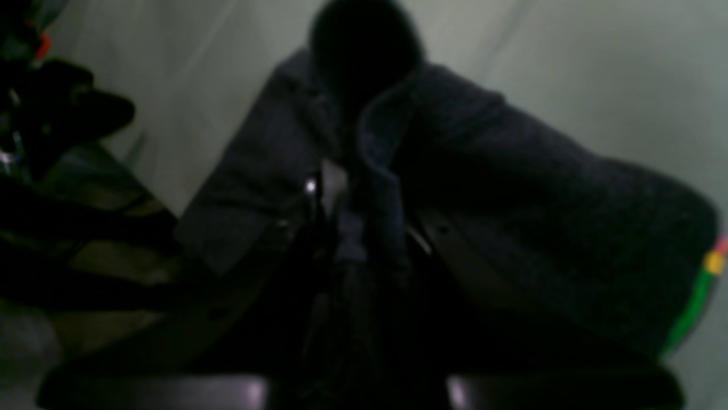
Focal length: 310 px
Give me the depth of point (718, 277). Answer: About 0.135 meters.
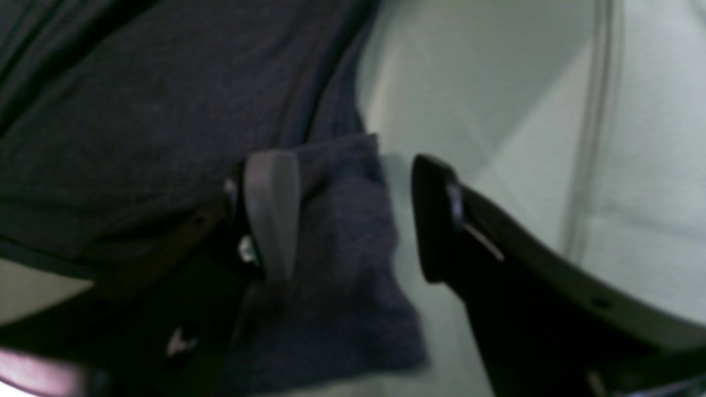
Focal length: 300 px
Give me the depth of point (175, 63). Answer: About 0.253 meters.
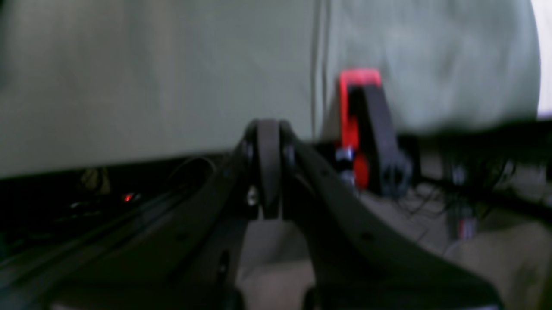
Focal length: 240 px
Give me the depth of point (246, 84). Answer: About 0.172 meters.
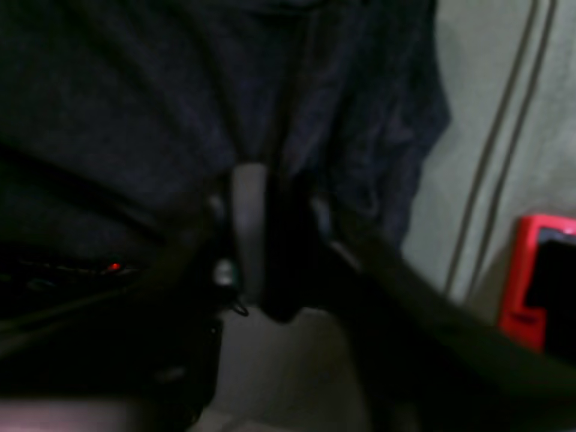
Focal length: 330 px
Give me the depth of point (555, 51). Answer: About 0.132 meters.
